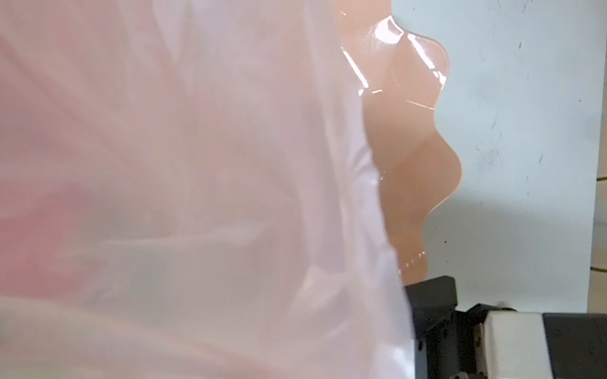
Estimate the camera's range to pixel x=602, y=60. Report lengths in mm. 780 millimetres.
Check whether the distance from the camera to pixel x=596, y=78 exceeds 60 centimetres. Yep.
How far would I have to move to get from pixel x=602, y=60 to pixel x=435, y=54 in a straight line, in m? 0.49 metres.
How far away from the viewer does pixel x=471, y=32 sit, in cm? 56 centimetres.
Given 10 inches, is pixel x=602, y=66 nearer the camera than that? Nope.
